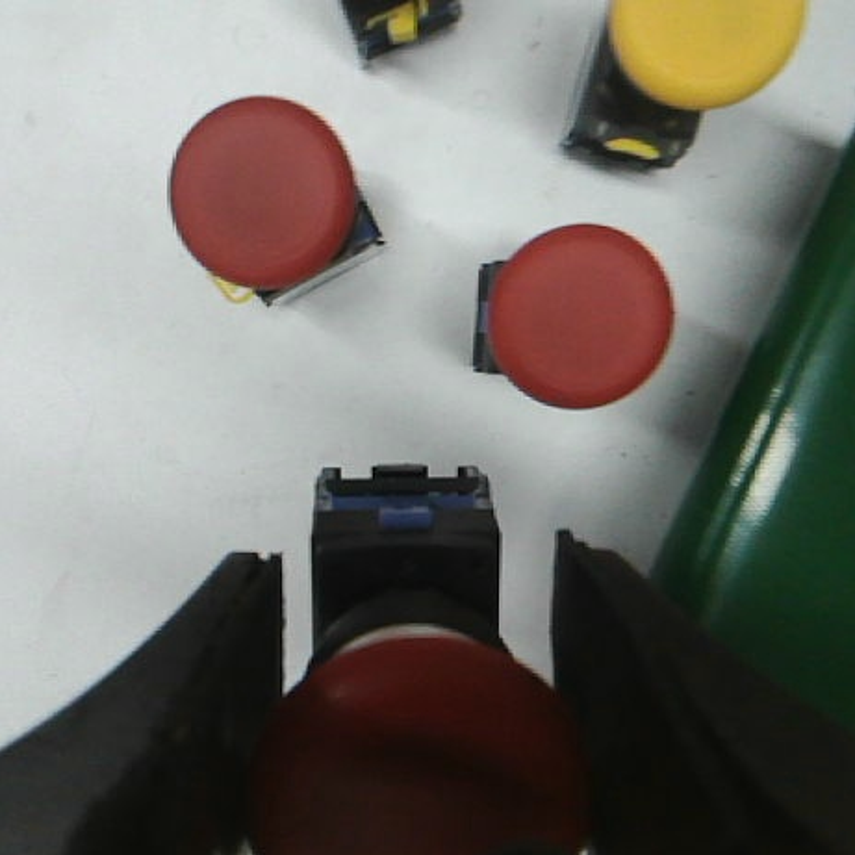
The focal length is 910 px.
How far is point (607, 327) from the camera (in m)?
0.186
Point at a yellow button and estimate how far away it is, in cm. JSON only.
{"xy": [696, 54], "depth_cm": 18.2}
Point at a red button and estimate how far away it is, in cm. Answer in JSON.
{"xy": [262, 186], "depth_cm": 18.6}
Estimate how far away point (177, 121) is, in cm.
26.1
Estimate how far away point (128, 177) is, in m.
0.262
